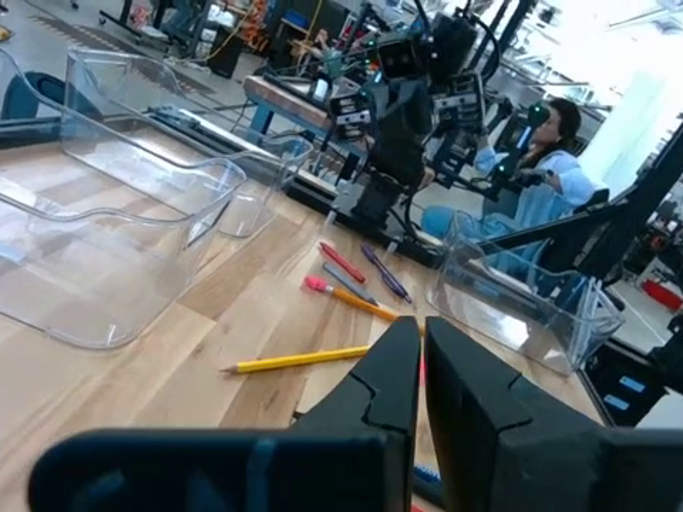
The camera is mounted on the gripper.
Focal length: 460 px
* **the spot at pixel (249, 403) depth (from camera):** 0.326 metres.
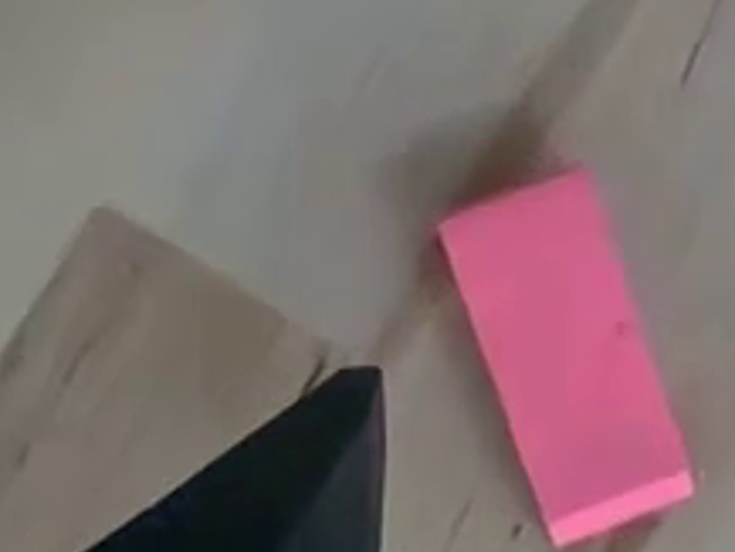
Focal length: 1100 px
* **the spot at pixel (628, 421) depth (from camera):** 0.148 metres.
